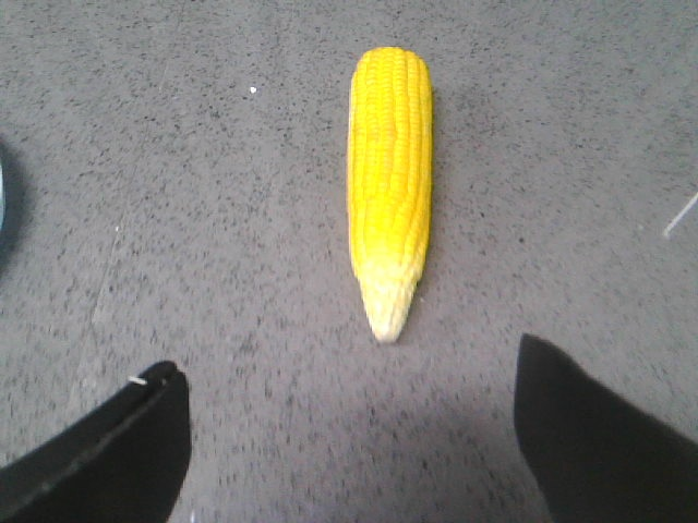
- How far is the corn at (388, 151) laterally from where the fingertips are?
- 19 mm right
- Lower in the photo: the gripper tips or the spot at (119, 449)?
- the spot at (119, 449)
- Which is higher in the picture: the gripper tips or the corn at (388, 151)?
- the corn at (388, 151)
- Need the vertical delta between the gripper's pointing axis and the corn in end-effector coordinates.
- 19 mm up
